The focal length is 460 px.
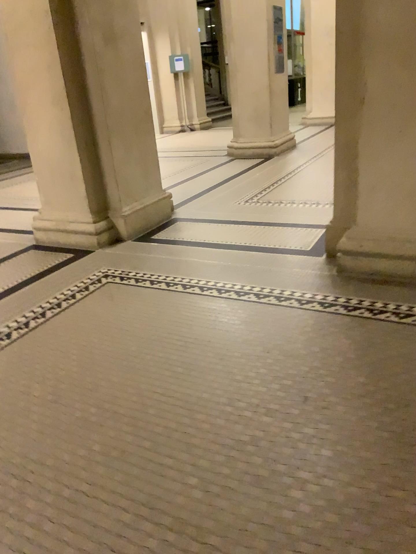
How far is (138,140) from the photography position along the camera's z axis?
3.90 metres

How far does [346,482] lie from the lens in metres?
1.40

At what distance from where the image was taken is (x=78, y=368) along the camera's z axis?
216 centimetres

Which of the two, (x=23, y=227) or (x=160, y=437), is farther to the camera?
(x=23, y=227)

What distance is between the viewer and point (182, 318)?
8.23 feet

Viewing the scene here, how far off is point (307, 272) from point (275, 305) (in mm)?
478

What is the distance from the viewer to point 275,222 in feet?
12.9

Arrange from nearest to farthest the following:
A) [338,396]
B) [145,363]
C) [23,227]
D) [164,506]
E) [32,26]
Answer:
[164,506] → [338,396] → [145,363] → [32,26] → [23,227]

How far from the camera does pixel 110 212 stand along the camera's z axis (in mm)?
3768

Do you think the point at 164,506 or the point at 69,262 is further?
the point at 69,262

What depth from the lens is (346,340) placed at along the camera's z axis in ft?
7.04

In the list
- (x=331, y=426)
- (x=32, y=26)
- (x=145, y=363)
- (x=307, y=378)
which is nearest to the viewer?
(x=331, y=426)

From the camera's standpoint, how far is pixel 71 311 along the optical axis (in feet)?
9.01

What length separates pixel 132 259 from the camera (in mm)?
3434

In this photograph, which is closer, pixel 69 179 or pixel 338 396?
pixel 338 396

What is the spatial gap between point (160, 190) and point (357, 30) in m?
2.29

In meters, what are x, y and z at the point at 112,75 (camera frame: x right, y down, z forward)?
(-0.73, -1.51, 3.56)

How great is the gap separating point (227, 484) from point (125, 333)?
1145 mm

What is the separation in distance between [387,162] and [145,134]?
2.18m

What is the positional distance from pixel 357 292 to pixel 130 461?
1.58m

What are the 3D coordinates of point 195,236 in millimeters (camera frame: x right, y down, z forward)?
(-99, -290, 3814)

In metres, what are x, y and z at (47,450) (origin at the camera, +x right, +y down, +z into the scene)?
(-0.57, 0.65, 1.66)

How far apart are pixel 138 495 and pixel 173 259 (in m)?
2.06
